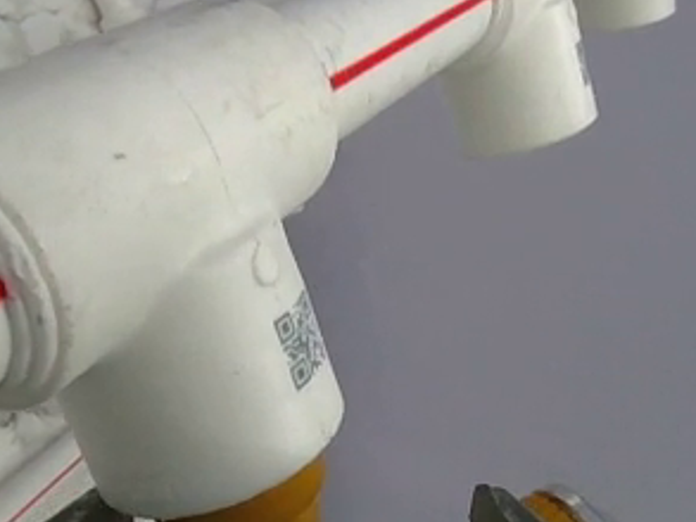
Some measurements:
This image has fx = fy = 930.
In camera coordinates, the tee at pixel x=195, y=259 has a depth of 118 mm.
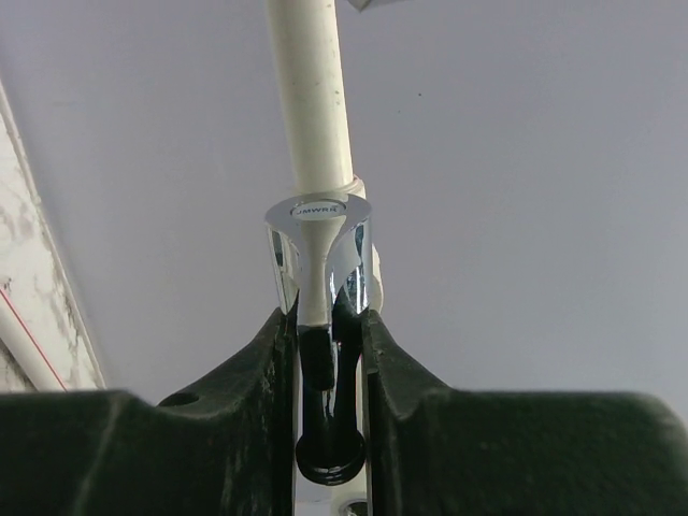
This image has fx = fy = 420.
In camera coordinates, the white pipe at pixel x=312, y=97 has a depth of 147 mm.
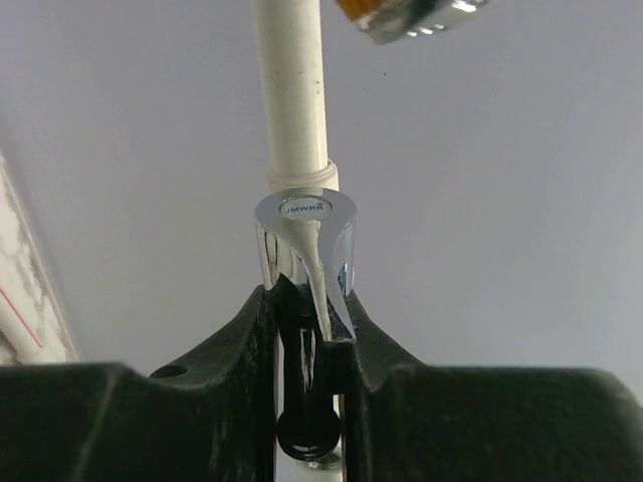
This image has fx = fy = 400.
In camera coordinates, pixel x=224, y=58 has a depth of 471 mm.
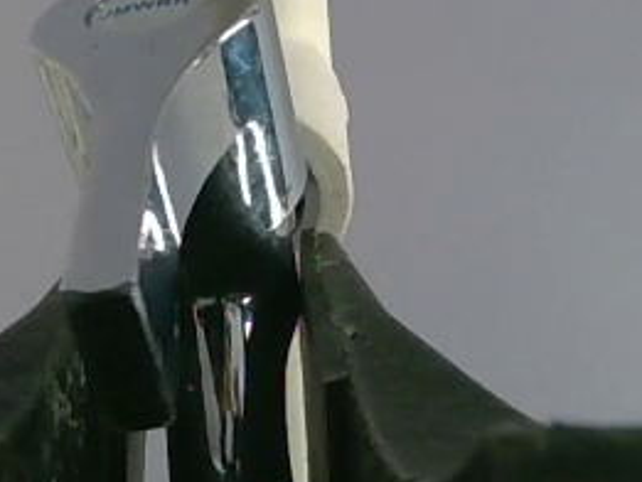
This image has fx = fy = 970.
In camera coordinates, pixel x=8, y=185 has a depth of 592 mm.
